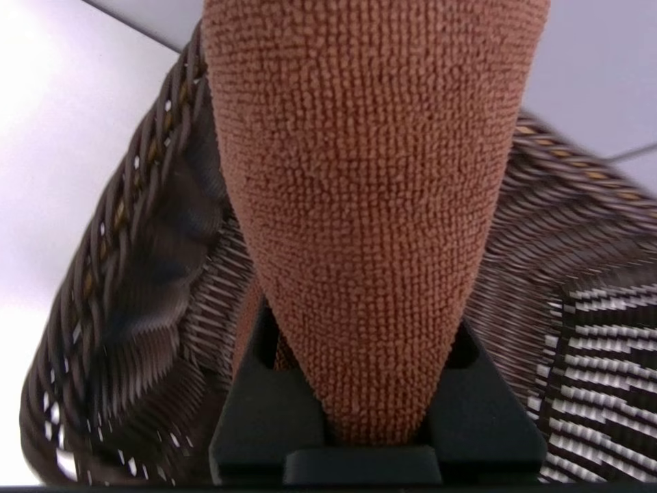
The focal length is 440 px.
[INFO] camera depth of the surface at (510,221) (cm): 25
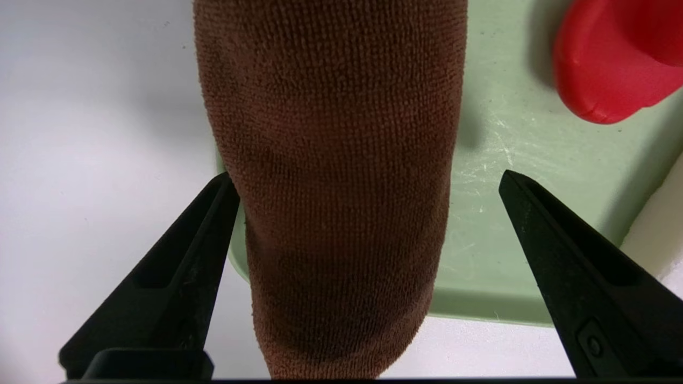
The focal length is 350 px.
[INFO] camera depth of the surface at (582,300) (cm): 8
